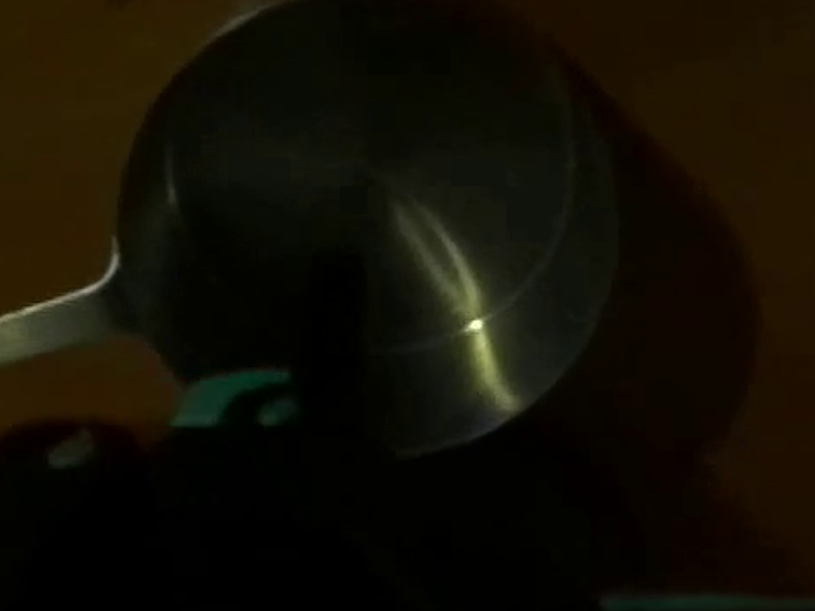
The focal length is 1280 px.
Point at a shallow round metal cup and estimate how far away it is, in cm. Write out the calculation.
Pixel: (368, 211)
Edge pixels: (144, 123), (608, 288)
Apparent size = √((608 − 144)² + (288 − 123)²) = 492 px
Physical size ≈ 6.8 cm
Depth = focal length × physical size ÷ apparent size = 1280 × 6.8 ÷ 492 = 17.7 cm
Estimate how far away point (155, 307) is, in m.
0.175
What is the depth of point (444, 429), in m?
0.182
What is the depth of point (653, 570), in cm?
23.2
